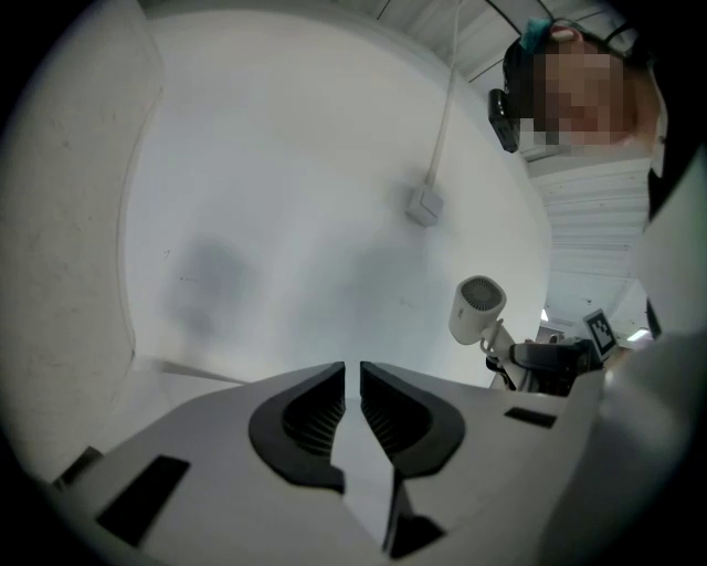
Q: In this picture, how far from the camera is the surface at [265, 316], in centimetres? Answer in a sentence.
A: Judging by eye, the surface at [265, 316] is 33.1cm from the camera.
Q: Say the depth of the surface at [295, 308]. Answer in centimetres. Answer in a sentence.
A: In camera coordinates, the surface at [295, 308] has a depth of 35.2cm.
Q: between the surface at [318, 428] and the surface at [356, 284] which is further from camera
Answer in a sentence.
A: Between the surface at [318, 428] and the surface at [356, 284], the one lying at greater depth is the surface at [356, 284].
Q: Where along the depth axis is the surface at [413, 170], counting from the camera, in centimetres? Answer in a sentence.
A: The surface at [413, 170] lies at roughly 42.5cm from the camera.
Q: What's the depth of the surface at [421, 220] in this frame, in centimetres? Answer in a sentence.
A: Seen from the camera, the surface at [421, 220] lies at a depth of 42.6cm.
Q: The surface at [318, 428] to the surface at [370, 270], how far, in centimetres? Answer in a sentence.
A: Measured in 3D, the distance from the surface at [318, 428] to the surface at [370, 270] is 35.7cm.
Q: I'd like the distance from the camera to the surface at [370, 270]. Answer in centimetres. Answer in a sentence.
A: From the lens, the surface at [370, 270] is about 40.5cm away.
